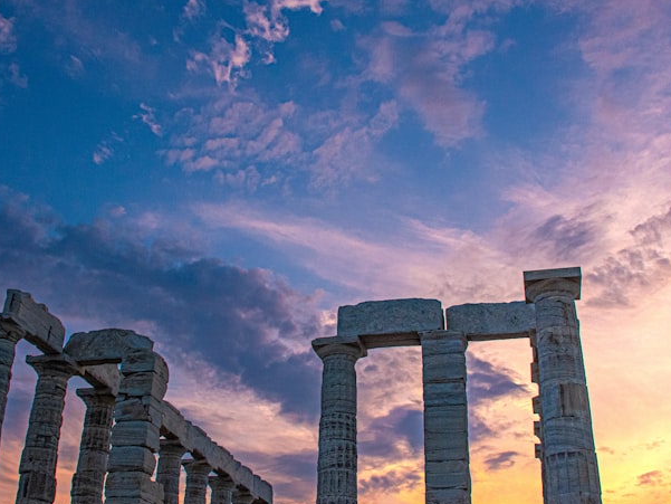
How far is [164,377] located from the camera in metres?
25.5

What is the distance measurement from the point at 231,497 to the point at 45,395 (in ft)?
47.6

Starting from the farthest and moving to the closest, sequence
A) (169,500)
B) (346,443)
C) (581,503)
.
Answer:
(169,500)
(346,443)
(581,503)

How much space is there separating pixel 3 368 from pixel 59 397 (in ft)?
10.9

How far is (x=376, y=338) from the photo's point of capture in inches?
951

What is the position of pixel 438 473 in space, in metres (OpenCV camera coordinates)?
(2.94, 6.33, 21.89)

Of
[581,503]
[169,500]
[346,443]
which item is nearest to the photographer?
[581,503]

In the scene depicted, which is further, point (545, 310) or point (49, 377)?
point (49, 377)

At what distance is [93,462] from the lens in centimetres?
2840

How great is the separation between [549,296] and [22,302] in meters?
16.6

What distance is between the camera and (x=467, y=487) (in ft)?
70.7

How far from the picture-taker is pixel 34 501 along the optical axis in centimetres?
2567

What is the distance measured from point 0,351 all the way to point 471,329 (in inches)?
583

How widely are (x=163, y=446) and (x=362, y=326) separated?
13077mm

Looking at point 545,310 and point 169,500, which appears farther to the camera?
point 169,500

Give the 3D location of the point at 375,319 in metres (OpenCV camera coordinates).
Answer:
(1.26, 2.11, 24.05)

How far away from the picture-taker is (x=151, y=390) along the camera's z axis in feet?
80.1

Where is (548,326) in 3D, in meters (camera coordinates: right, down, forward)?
(5.94, 2.09, 21.42)

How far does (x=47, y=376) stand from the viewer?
88.4ft

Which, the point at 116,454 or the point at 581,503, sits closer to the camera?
the point at 581,503

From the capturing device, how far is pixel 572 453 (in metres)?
19.8

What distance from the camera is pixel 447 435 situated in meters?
22.3

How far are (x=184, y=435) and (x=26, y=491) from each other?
25.4 ft
